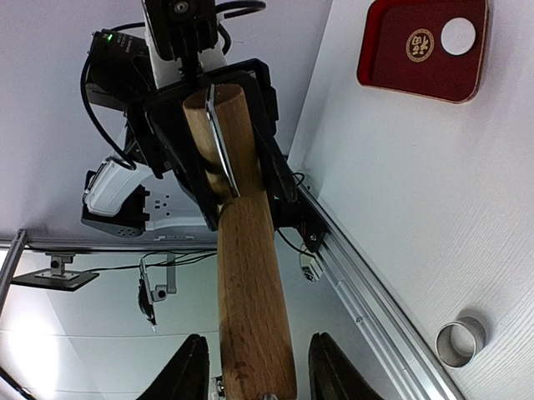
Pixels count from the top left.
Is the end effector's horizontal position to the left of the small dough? yes
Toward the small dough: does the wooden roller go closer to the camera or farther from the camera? farther
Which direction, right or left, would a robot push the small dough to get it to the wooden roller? left
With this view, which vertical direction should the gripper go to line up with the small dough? up
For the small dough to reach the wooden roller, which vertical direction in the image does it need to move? down
